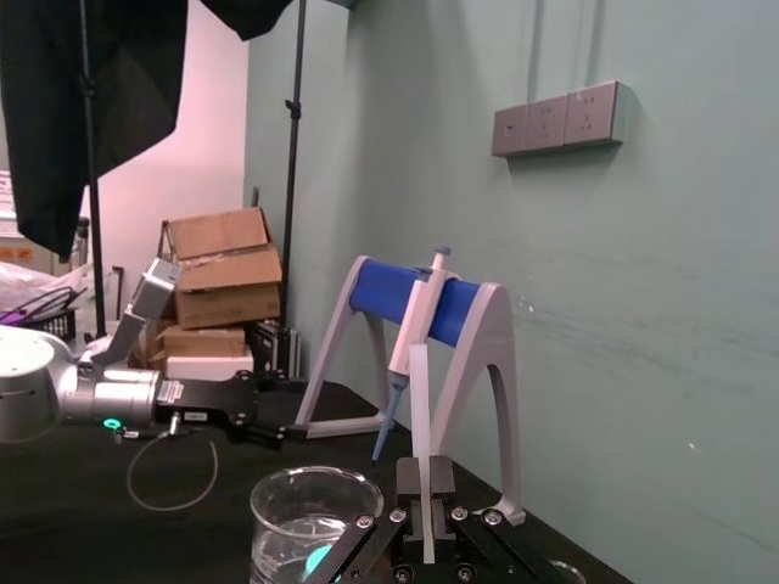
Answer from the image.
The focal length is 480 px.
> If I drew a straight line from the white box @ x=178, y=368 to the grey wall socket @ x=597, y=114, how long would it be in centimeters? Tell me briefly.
Around 154.0 cm, point to point.
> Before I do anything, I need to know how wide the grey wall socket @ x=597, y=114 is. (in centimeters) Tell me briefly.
About 8.9 cm.
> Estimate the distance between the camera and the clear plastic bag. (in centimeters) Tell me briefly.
Maybe 120.4 cm.
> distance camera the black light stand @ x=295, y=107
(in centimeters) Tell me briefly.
I'd say 116.0 cm.
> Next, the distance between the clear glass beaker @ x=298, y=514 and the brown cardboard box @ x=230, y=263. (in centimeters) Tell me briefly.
I'd say 158.1 cm.
